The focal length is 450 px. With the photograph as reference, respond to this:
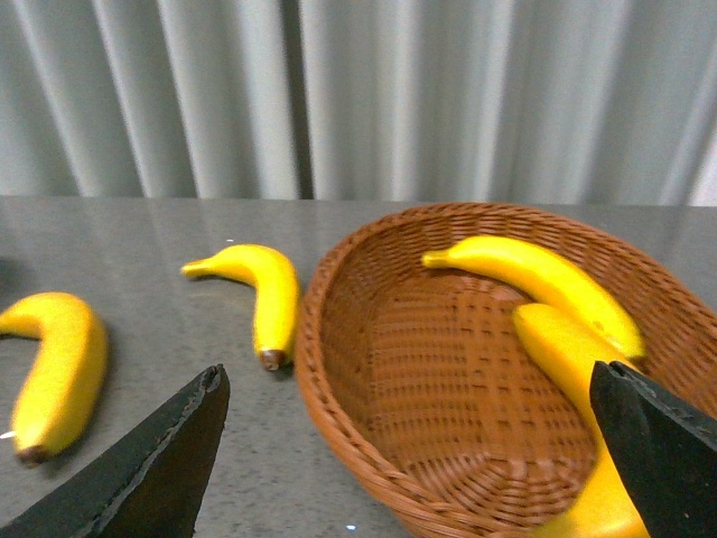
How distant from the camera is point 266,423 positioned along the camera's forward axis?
0.291m

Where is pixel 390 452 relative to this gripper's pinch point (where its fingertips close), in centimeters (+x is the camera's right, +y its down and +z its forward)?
(1.0, 8.0, 15.7)

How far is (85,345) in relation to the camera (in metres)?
0.309

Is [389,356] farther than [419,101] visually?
No

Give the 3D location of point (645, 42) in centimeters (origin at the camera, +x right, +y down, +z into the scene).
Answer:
(35.3, -28.7, 54.5)

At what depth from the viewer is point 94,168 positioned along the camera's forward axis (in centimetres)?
66.8

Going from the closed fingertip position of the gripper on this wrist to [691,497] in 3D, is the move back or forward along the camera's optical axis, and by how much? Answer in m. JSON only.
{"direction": "back", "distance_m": 0.027}

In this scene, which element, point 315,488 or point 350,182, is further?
point 350,182

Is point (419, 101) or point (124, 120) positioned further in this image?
point (124, 120)

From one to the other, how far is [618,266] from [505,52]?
327 mm

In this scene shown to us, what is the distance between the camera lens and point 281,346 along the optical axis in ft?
1.038

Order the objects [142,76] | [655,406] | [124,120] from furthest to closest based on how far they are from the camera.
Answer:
[124,120], [142,76], [655,406]

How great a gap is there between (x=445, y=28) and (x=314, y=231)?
303mm

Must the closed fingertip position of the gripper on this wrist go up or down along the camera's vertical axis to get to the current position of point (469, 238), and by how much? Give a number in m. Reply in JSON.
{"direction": "up", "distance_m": 0.057}

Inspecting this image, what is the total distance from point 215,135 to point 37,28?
0.243m

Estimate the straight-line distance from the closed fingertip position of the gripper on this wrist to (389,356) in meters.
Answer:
0.231

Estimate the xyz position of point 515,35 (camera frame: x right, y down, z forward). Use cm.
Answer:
(19.0, -29.1, 53.7)

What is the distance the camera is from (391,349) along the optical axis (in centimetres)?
33.5

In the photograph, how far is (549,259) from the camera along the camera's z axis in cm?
37.2

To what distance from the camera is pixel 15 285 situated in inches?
17.72

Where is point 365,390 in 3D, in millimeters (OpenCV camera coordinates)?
(4, 77, 295)

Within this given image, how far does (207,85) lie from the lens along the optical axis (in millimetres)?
604

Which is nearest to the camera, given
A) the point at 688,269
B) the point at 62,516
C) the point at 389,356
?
the point at 62,516

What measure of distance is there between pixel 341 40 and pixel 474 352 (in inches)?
17.21

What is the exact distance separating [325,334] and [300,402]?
2.14 inches

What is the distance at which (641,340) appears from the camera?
11.62 inches

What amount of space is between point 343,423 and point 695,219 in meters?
0.596
